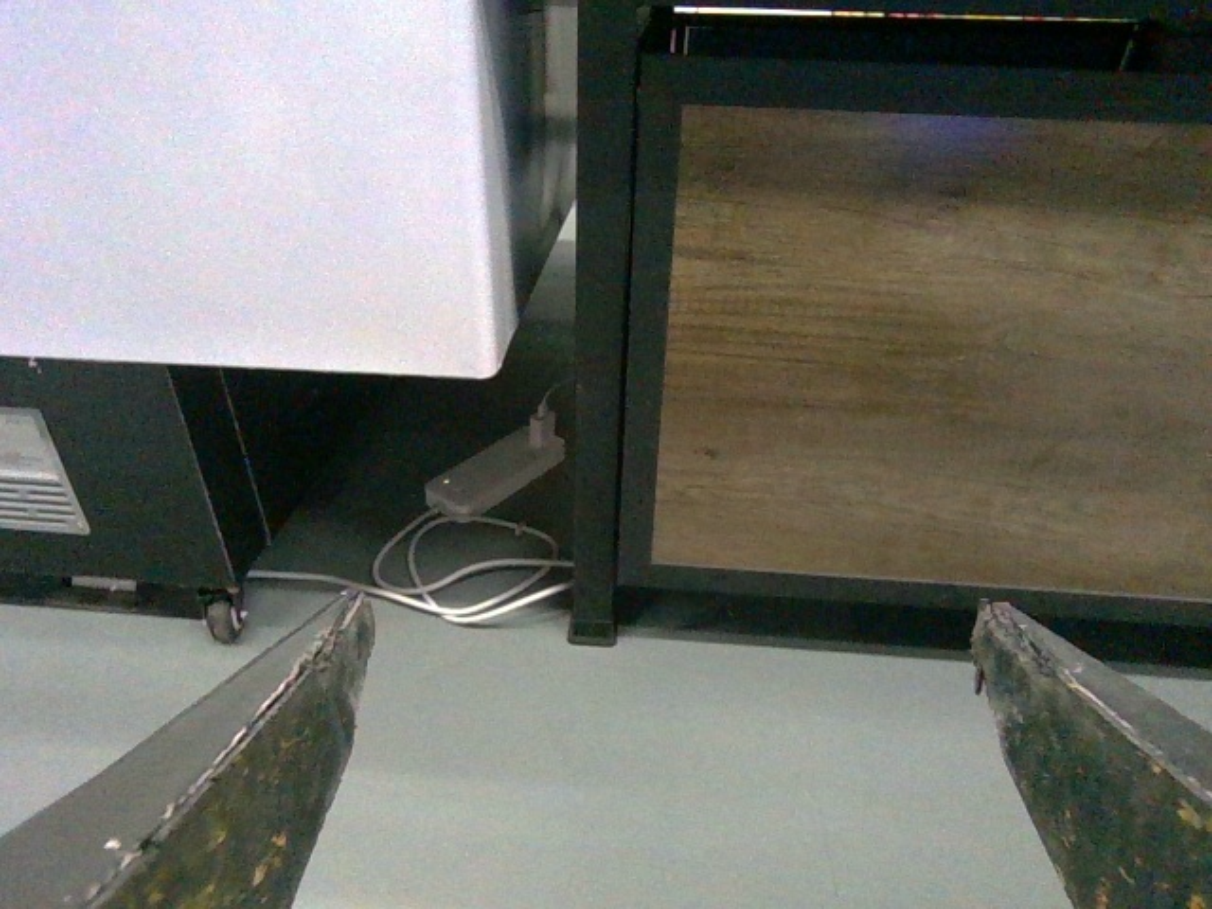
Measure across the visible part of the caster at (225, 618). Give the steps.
Actual size: about 5.2 cm
Endpoints: (225, 593), (225, 642)
Size in pixels = 642 - 593 = 49 px
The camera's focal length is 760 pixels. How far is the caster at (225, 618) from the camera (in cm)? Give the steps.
Depth = focal length * actual size / size in pixels = 760 * 5.2 / 49 = 80.7 cm
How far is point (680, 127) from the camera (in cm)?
52.8
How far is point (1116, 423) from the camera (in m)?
0.609
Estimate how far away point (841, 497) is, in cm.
67.4
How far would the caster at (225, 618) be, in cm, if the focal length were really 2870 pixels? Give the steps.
Depth = focal length * actual size / size in pixels = 2870 * 5.2 / 49 = 304.6 cm
